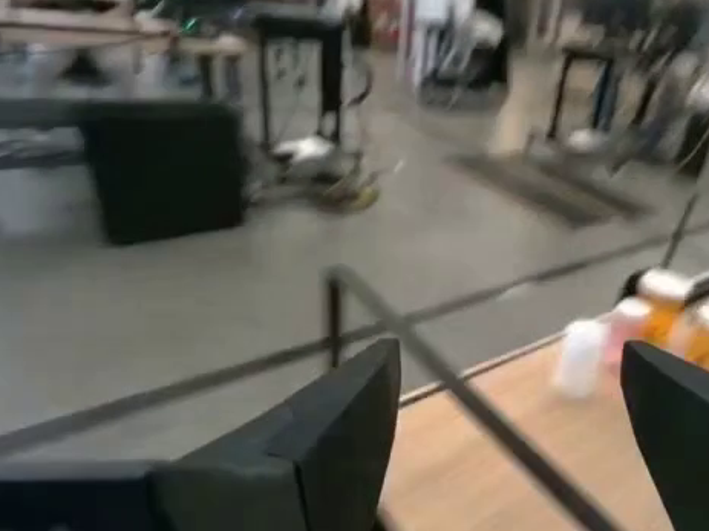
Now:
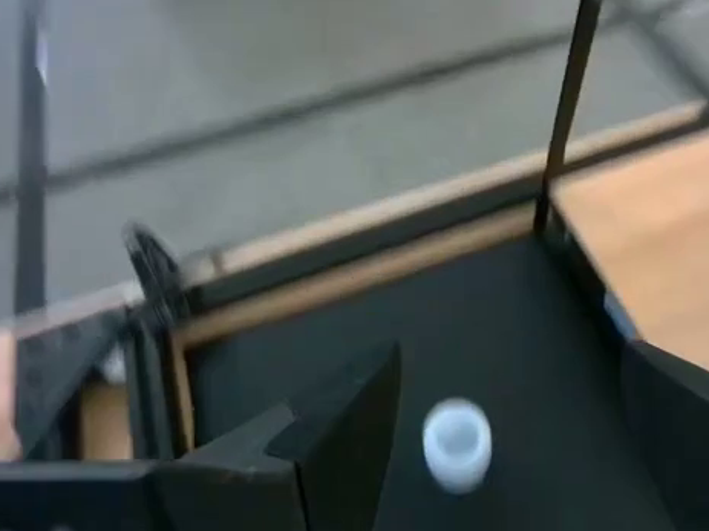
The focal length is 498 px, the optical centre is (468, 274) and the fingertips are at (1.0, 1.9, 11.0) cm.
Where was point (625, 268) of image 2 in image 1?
[414, 498]
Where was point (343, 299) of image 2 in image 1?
out of view
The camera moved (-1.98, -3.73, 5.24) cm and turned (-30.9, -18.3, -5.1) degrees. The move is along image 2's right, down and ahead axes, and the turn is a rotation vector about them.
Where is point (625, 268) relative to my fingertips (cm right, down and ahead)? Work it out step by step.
Match in image 1: (414, 498)
Lens distortion: small
Without the rotation = (414, 498) rotated by (30.9, 18.3, 5.1) degrees = (570, 217)
Parallax in x = 570 - 625 = -55 px
Pixels from centre = 570 - 468 = 102 px
Depth = (focal length × move right - pixels from centre × move ahead) / parallax = (498 × (-1.98) - 102 × 5.24) / (-55) = (-986.04 - 534.48) / (-55) = -1520.52 / (-55) = 27.6 cm
Right of the camera = (x - centre x) × depth / focal length = (625 - 468) × 27.6 / 498 = 8.7 cm
Down from the camera = (y - centre y) × depth / focal length = (268 - 274) × 27.6 / 498 = -0.3 cm
From the fingertips = (right, down, depth) - fingertips = (8.7, -0.3, 27.6) - (1.0, 1.9, 11.0) = (7.7, -2.2, 16.6) cm
Would closing now pinch that exact spot? no
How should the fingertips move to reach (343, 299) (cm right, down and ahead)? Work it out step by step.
Match in image 1: out of view, so can't triangulate
Depth by eye ≈ 32.4 cm
Right of the camera = (x - centre x) × depth / focal length = (343 - 468) × 32.4 / 498 = -8.1 cm
Down from the camera = (y - centre y) × depth / focal length = (299 - 274) × 32.4 / 498 = 1.6 cm
From the fingertips = (right, down, depth) - fingertips = (-8.1, 1.6, 32.4) - (1.0, 1.9, 11.0) = (-9.1, -0.3, 21.4) cm
Would closing now pinch that exact spot? no
